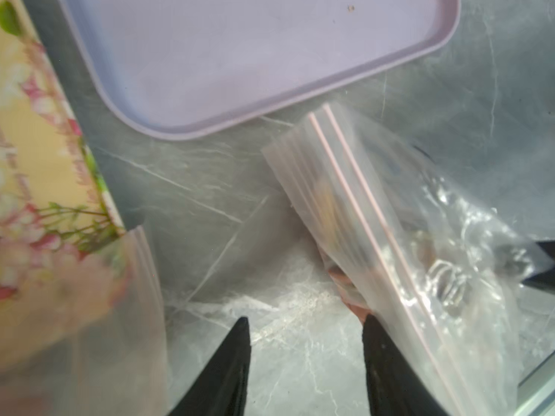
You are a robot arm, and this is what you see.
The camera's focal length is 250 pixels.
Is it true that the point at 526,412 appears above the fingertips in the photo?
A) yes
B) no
B) no
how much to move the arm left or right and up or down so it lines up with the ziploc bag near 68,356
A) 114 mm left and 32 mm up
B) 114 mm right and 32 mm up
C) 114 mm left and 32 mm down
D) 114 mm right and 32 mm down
C) 114 mm left and 32 mm down
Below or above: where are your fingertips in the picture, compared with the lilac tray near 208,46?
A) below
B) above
A) below
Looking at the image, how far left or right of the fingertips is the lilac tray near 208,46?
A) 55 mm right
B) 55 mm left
B) 55 mm left
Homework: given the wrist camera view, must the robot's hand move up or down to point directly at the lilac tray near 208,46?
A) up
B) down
A) up
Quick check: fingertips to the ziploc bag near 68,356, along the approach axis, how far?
10 mm.
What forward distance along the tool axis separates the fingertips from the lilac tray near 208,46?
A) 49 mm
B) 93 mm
B) 93 mm
